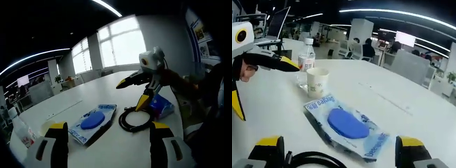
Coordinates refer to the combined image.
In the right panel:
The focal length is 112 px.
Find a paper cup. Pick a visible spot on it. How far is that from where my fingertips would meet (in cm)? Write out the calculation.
Where the fingertips would meet: pixel (347, 134), depth ~ 12.8 cm
Paper cup: pixel (317, 82), depth ~ 31.6 cm
Forward = object depth - fingertip depth = 31.6 - 12.8 = 18.8 cm
Right of the fingertips ~ -7.2 cm
Down from the fingertips ~ -7.2 cm
Distance = sqrt(forward**2 + right**2 + down**2) = sqrt(18.8**2 + (-7.2)**2 + (-7.2)**2) = 21.4 cm
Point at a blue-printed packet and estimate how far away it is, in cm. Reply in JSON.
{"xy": [348, 126], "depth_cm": 24.0}
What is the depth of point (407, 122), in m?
0.308
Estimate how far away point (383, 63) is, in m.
2.478
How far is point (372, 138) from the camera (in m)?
0.221
